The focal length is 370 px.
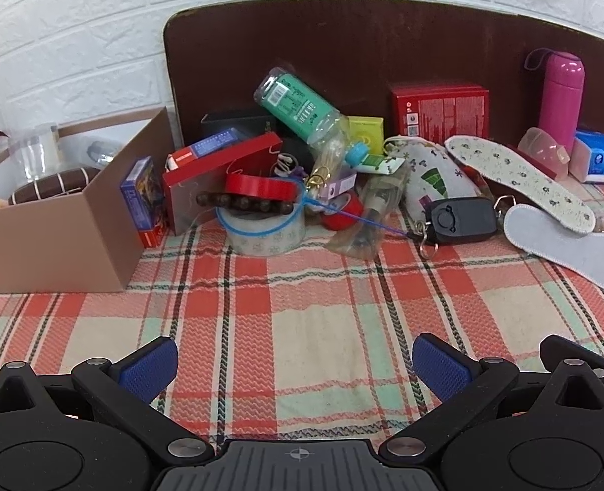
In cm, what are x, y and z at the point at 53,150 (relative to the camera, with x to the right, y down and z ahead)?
(-37.5, -14.5, 46.1)

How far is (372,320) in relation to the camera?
316 millimetres

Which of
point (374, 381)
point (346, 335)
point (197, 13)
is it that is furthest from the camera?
point (197, 13)

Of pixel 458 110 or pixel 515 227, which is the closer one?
pixel 515 227

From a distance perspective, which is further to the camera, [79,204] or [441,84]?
[441,84]

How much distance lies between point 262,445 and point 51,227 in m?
0.339

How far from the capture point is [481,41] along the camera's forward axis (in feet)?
1.418

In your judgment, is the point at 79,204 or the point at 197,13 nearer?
the point at 79,204

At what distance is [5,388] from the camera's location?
6.6cm

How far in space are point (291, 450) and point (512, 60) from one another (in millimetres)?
588

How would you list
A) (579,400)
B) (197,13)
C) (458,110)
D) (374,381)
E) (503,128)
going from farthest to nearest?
(503,128) → (458,110) → (197,13) → (374,381) → (579,400)

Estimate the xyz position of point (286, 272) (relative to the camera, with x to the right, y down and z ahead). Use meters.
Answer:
(-0.015, 0.026, 0.370)

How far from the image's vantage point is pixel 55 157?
0.465 metres

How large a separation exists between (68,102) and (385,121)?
489mm

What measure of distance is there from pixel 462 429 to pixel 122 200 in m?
0.380

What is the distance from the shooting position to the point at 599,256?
13.07 inches

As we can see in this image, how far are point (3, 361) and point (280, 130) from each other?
17.12 inches

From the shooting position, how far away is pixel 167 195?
375 mm

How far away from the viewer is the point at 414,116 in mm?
467

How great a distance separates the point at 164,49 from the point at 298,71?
7.59 inches

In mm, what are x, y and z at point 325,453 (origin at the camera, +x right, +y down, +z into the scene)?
(4, 38, 60)

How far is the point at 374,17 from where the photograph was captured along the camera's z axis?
16.60 inches

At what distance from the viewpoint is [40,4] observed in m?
0.364
